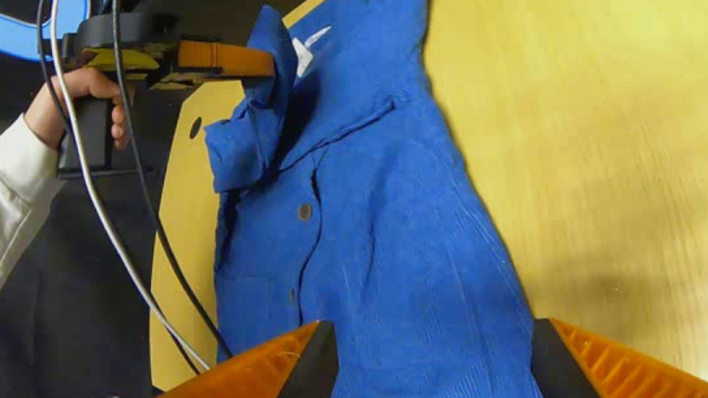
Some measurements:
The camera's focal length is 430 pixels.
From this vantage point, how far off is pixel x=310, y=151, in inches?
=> The depth is 19.5 in.
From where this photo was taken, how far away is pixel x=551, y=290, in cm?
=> The depth is 26.1 cm.
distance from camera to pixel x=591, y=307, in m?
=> 0.236 m or so.
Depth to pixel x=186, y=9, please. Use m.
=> Looks like 0.631 m.
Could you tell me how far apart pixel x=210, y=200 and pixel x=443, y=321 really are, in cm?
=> Somewhere around 50.0 cm.
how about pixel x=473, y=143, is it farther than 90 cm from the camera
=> No.
